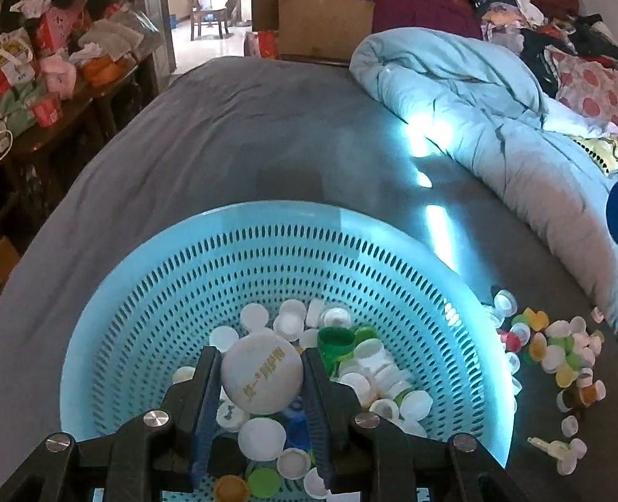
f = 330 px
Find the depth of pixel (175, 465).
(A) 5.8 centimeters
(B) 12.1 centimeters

A

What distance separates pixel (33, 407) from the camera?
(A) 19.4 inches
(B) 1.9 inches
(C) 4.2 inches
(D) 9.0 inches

D

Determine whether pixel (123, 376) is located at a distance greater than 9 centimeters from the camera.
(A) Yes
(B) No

A

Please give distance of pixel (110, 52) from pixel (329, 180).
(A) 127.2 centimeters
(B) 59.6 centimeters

A

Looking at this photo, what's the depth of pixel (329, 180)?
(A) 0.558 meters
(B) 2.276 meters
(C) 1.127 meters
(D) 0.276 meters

A

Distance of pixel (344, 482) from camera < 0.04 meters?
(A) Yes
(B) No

B

